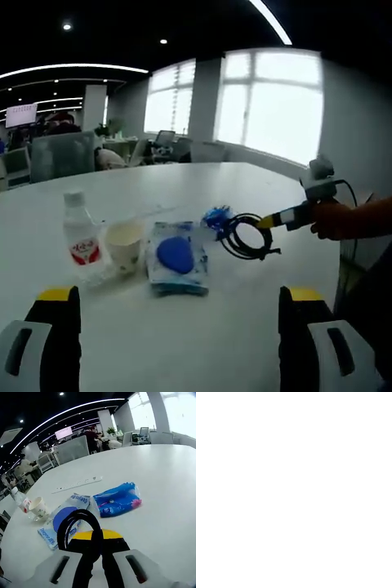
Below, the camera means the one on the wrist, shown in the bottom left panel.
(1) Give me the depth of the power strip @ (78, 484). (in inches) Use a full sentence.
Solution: Relative to the camera, the power strip @ (78, 484) sits at a depth of 18.2 inches.
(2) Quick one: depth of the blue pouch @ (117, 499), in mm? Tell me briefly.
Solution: The depth of the blue pouch @ (117, 499) is 259 millimeters.
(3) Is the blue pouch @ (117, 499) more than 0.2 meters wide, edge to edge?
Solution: nope
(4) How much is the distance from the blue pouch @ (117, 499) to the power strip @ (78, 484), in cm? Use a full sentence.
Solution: The actual distance between the blue pouch @ (117, 499) and the power strip @ (78, 484) is close to 26.6 centimeters.
